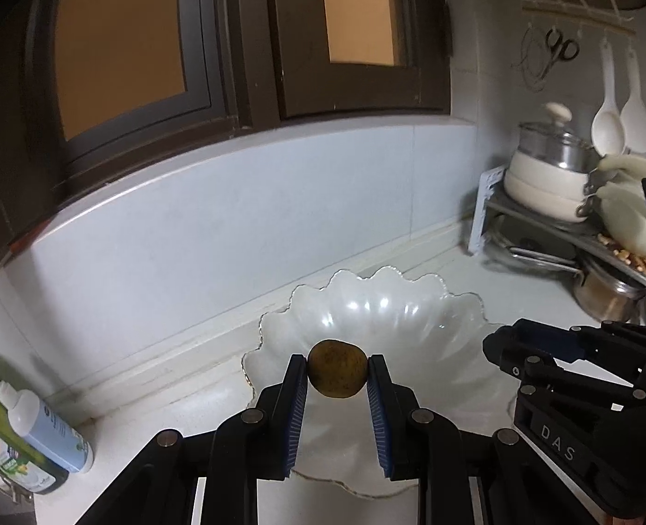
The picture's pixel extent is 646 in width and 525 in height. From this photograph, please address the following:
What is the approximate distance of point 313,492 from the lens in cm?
20.2

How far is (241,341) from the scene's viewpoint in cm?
35.5

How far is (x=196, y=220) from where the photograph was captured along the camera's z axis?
27.7 cm

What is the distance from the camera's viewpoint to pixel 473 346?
0.936 ft

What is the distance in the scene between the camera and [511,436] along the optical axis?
56 mm

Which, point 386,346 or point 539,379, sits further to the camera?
point 386,346

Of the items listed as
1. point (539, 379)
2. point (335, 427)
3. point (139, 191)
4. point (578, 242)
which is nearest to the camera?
point (539, 379)

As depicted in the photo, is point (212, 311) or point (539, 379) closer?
point (539, 379)

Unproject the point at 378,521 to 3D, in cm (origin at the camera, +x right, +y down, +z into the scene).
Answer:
(4.7, 22.6, 17.0)

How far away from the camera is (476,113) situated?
0.431 m

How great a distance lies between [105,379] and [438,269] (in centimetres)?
55.1

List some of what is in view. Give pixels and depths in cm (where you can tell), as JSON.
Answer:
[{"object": "dark-framed window", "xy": [248, 58]}, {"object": "yellow-brown round fruit", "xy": [338, 369], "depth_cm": 10.6}, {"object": "white worktop", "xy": [163, 421], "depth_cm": 27.1}, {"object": "scalloped glass bowl", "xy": [386, 308]}]

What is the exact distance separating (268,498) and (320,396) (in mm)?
127

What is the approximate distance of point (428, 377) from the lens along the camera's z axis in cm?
29.1

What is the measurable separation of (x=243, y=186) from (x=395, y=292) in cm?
22.8

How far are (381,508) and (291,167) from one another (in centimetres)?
36.0

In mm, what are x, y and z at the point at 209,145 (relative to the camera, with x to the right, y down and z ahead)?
(-134, -140, 300)

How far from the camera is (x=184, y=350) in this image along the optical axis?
1.041 feet
